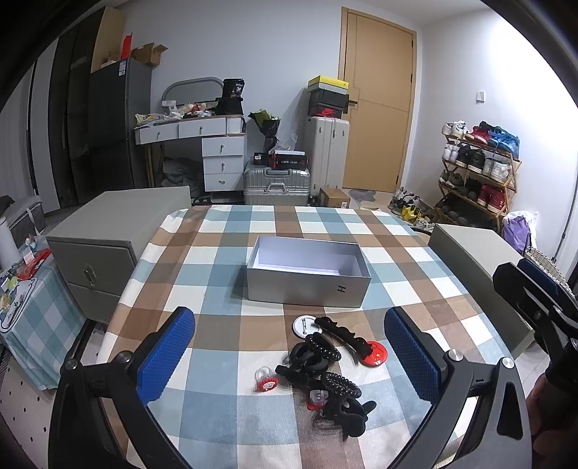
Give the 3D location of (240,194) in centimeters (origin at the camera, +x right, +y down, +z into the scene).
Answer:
(-42.0, -44.1, 183.1)

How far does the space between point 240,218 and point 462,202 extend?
5.609 feet

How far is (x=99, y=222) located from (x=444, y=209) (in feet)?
6.696

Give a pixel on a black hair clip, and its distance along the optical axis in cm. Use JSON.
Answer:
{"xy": [343, 335], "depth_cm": 27.8}

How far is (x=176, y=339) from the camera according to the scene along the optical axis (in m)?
0.083

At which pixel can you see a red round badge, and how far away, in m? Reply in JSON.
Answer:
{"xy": [374, 355], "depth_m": 0.254}

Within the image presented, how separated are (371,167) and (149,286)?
2.410 metres

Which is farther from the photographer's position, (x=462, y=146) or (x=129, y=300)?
(x=462, y=146)

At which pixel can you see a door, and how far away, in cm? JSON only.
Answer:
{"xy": [375, 108], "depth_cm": 185.7}

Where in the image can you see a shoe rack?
(480, 169)

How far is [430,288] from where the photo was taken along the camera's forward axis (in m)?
0.382

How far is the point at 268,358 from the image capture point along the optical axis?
255 mm

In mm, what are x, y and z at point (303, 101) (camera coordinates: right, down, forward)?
(140, -1389, 1791)

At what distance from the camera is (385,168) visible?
224.2 cm

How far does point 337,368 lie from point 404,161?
8.464 feet

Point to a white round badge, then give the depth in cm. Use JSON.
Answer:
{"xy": [302, 323], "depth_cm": 30.5}

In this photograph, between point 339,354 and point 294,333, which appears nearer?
point 339,354

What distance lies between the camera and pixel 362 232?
56.3 cm

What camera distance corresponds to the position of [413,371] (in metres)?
0.069

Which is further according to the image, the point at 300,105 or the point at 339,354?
the point at 300,105

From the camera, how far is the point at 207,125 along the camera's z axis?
1.428 meters

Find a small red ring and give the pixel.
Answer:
(265, 382)

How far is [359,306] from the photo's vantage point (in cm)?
33.6
